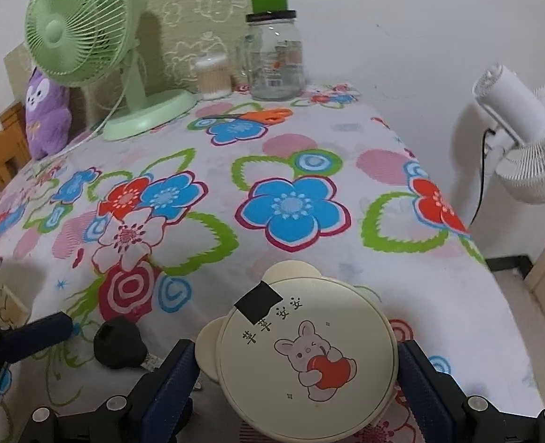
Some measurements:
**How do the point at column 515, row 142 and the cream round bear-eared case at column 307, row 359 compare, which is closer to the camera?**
the cream round bear-eared case at column 307, row 359

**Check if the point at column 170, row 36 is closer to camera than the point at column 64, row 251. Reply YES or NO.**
NO

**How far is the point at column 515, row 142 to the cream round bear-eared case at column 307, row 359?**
approx. 579 millimeters

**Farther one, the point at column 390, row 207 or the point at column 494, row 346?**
the point at column 390, row 207

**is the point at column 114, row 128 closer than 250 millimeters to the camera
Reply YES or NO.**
NO

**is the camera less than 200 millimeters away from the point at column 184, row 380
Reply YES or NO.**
YES

